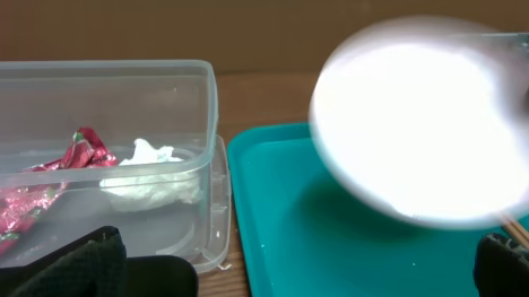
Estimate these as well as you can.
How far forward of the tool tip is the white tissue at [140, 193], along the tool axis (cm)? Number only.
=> 13.5
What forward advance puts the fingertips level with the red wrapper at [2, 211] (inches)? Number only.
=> 5.6
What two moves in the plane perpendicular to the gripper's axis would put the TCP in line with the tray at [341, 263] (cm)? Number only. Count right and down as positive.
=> (3.3, 16.6)
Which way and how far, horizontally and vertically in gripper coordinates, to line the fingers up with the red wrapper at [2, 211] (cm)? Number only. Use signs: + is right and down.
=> (-22.4, 11.1)
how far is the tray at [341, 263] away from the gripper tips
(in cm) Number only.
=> 22.3
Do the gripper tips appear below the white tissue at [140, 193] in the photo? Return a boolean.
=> True
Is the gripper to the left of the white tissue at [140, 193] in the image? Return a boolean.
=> False
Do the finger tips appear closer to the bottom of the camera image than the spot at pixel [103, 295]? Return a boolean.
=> False
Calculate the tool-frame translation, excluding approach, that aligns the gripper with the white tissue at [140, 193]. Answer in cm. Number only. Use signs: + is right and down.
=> (-11.2, 8.8)
